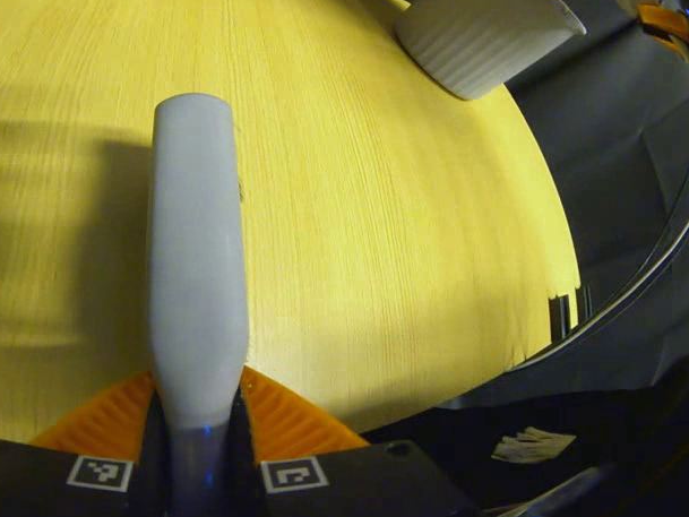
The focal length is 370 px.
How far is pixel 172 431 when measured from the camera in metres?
0.095

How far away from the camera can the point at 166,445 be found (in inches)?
3.54

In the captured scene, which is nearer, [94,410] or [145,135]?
[94,410]

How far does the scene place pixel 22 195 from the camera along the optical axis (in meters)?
0.132

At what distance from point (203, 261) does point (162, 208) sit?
27mm

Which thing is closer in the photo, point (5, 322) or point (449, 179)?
point (5, 322)

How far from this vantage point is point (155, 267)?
106 mm

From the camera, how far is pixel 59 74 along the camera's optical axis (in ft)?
0.515

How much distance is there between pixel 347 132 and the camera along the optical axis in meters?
0.300

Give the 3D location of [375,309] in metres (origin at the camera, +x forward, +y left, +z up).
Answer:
(0.259, -0.024, -0.041)

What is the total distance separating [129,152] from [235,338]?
0.154 m

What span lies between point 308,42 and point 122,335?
0.357 meters

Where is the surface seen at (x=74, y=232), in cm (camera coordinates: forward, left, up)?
(14.8, 13.8, 1.2)

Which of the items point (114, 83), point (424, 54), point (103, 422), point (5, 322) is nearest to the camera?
point (103, 422)

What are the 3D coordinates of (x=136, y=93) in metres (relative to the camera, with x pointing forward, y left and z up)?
(0.191, 0.135, 0.129)

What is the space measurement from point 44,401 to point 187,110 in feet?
0.569

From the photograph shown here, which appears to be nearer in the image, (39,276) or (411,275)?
(39,276)

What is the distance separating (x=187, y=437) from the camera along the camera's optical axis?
0.095 meters

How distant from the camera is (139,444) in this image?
78 mm

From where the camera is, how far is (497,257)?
387mm

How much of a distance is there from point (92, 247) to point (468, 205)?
1.168ft

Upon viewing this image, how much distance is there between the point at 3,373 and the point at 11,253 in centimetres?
7.4

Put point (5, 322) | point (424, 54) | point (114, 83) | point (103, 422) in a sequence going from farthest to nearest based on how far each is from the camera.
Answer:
1. point (424, 54)
2. point (114, 83)
3. point (5, 322)
4. point (103, 422)
